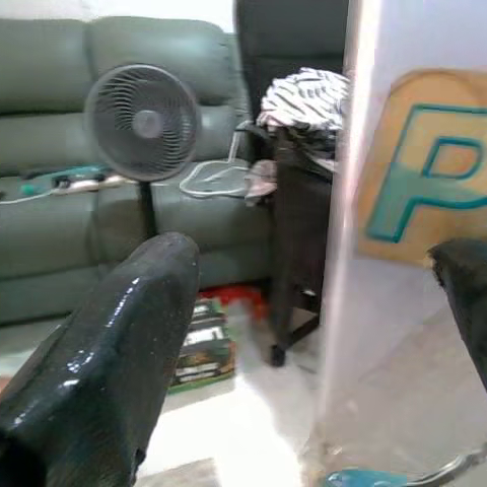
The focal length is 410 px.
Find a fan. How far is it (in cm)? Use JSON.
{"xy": [143, 117], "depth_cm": 90.7}
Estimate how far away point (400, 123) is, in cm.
10.3
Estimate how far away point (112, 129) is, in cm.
88.8
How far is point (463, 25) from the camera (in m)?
0.095
